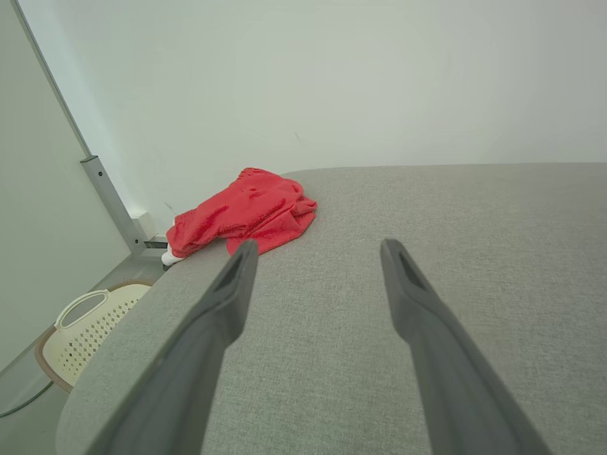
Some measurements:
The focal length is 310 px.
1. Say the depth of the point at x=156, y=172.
About 89.4 centimetres.
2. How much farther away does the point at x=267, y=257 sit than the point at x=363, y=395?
About 14.0 centimetres.
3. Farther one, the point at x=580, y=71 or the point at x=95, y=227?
The point at x=95, y=227.
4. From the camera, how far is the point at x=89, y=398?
About 26.3 centimetres.
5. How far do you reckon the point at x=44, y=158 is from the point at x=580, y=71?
About 109.8 centimetres.
